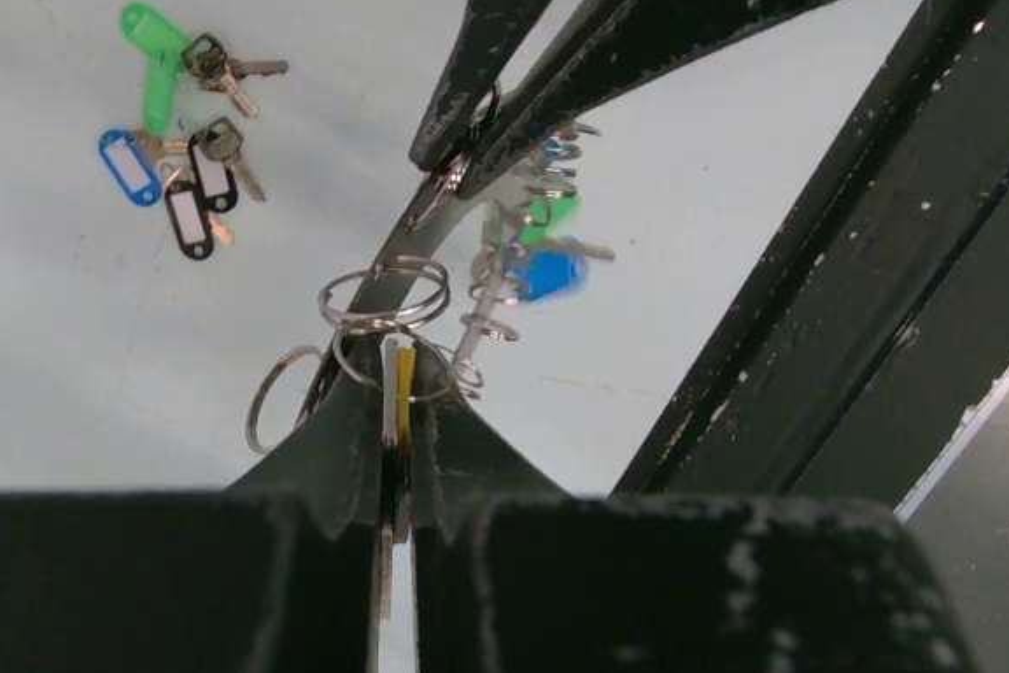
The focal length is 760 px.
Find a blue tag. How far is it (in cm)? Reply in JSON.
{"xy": [121, 156], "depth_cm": 44.1}
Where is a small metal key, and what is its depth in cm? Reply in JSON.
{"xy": [219, 139], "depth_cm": 43.1}
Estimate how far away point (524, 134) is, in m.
0.126
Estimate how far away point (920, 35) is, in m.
0.380
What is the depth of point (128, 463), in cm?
49.4
